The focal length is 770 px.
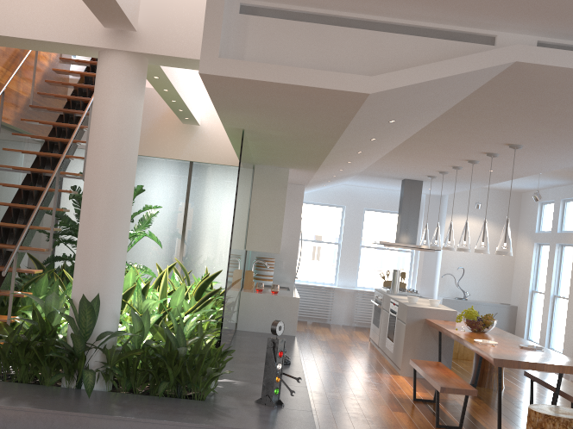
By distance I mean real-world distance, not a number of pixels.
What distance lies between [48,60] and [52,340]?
4.48 m

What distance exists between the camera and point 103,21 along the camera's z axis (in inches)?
191

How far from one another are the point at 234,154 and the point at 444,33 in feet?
17.8

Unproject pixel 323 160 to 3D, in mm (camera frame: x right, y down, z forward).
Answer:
(359, -525, 7473)

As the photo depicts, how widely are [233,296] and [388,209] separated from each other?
7.21 meters

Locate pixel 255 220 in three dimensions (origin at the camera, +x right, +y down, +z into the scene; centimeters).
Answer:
(-36, 7, 873)

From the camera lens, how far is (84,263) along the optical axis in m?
5.02

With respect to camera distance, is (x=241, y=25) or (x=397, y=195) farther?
(x=397, y=195)

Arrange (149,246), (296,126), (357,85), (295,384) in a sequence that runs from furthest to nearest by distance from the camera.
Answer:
1. (149,246)
2. (295,384)
3. (296,126)
4. (357,85)

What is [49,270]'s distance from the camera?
6.86m

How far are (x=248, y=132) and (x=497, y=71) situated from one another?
2356 mm

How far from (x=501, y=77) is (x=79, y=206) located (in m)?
5.40

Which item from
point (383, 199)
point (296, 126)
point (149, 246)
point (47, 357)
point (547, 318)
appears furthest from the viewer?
point (383, 199)

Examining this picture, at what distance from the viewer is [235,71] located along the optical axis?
3.91 m

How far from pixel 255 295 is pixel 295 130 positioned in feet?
11.5

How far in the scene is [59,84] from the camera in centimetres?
822

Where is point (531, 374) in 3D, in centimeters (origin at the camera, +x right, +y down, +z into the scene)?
(245, 160, 753)

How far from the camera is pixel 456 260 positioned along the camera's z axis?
43.7 feet

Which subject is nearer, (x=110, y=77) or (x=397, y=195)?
(x=110, y=77)

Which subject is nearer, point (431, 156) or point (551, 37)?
point (551, 37)

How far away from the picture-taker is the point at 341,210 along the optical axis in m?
14.0

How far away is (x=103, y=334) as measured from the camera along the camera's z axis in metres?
4.82

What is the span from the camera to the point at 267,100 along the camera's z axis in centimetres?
446
